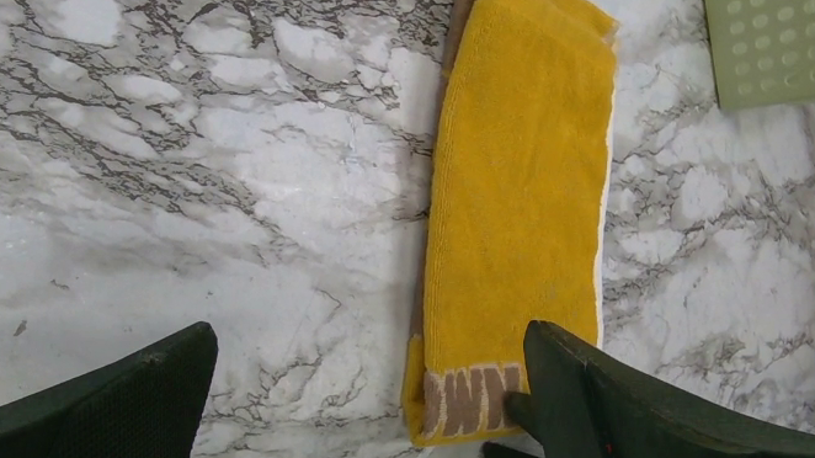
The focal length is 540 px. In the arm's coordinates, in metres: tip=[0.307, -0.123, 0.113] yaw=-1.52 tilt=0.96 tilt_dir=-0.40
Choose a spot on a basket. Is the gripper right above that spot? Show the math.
Basket: at (809, 20)
Going straight down, the gripper lands at: (254, 299)
Error right in the image ≈ 0.352 m
Error up in the image ≈ 0.171 m
Image right, in the arm's axes = (cos(yaw), sin(yaw)) = (cos(-1.52), sin(-1.52)) = (0.051, -0.999)
Image up, in the arm's axes = (-sin(yaw), cos(yaw)) = (0.999, 0.051)
Move = error right × image right + error up × image up = 0.352 × (0.051, -0.999) + 0.171 × (0.999, 0.051) = (0.189, -0.343) m
Target = tip + move = (0.307, -0.123) + (0.189, -0.343) = (0.496, -0.466) m
Length of the move = √(0.189² + (-0.343)²) = 0.392 m
Lined up (within 0.02 m)? 0.392 ≥ 0.02, so no
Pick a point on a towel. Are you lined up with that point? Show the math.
Towel: at (522, 160)
Going straight down, the gripper lands at: (254, 299)
Error right in the image ≈ 0.141 m
Error up in the image ≈ 0.069 m
Image right, in the arm's axes = (cos(yaw), sin(yaw)) = (cos(-1.52), sin(-1.52)) = (0.051, -0.999)
Image up, in the arm's axes = (-sin(yaw), cos(yaw)) = (0.999, 0.051)
Move = error right × image right + error up × image up = 0.141 × (0.051, -0.999) + 0.069 × (0.999, 0.051) = (0.076, -0.137) m
Target = tip + move = (0.307, -0.123) + (0.076, -0.137) = (0.383, -0.260) m
Length of the move = √(0.076² + (-0.137)²) = 0.157 m
Lined up (within 0.02 m)? 0.157 ≥ 0.02, so no
